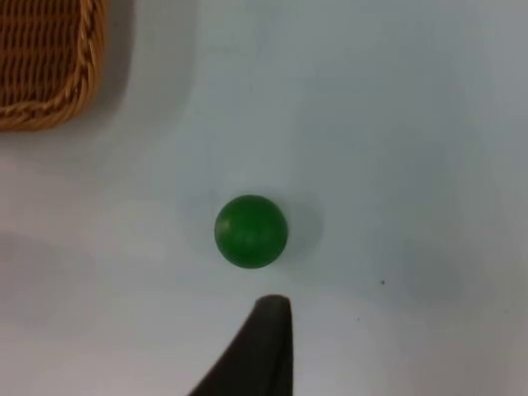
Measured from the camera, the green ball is 35 cm away.
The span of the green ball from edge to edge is 4 cm.
